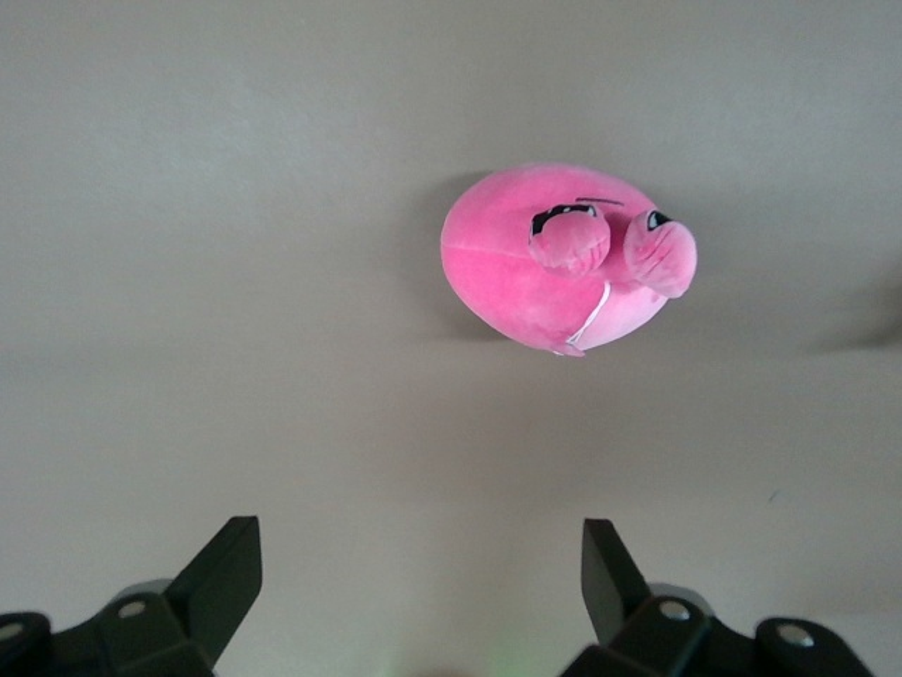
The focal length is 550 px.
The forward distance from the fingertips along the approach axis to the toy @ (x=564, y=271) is 18.2 centimeters.
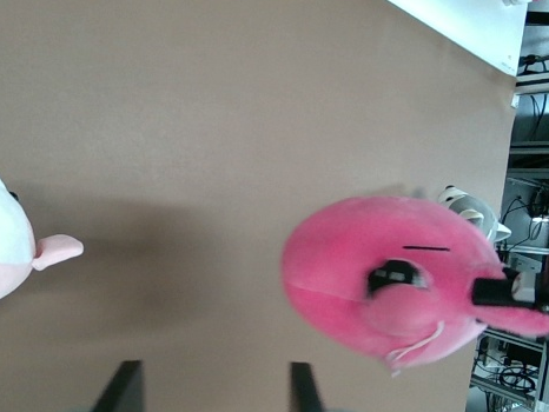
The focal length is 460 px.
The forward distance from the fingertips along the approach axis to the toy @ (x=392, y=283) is 18.3 centimeters.
